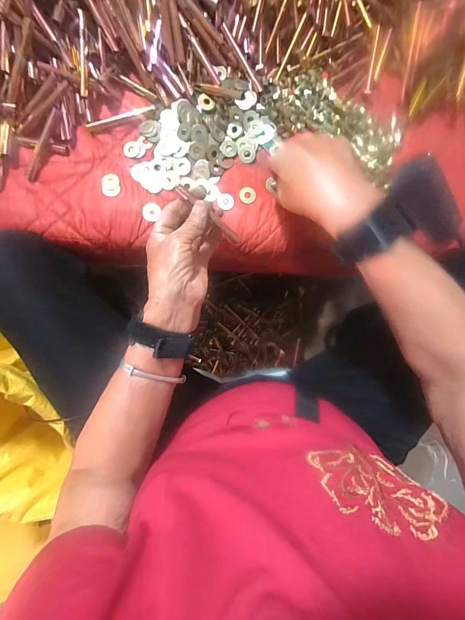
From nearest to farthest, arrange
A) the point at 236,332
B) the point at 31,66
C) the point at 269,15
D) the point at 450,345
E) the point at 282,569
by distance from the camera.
the point at 282,569 < the point at 450,345 < the point at 31,66 < the point at 269,15 < the point at 236,332

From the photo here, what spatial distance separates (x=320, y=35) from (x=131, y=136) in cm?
28.2

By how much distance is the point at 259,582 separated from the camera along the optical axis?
0.595 ft

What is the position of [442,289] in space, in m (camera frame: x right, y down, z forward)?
(0.173, -0.017, 0.250)

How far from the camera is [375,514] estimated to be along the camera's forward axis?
217mm

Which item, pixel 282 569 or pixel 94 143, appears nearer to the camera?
pixel 282 569

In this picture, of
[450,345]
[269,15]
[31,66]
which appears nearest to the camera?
[450,345]

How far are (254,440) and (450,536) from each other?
162 millimetres

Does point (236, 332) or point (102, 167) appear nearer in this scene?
point (102, 167)

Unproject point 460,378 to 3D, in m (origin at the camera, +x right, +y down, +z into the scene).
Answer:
(0.191, 0.057, 0.254)

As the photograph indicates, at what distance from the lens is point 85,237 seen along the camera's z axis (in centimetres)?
39.1

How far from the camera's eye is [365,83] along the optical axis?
0.42m

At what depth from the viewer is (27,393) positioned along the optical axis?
1.419 ft

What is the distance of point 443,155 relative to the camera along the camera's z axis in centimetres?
45.1

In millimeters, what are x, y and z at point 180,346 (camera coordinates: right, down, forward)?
(-53, 38, 312)

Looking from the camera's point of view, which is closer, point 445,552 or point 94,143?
point 445,552

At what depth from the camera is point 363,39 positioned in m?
0.42

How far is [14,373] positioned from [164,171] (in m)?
0.35

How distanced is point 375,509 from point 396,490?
3.6 centimetres

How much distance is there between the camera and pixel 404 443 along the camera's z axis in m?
0.42

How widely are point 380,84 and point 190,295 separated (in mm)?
414

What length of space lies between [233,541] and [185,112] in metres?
0.46

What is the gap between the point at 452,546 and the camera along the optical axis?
0.20 m
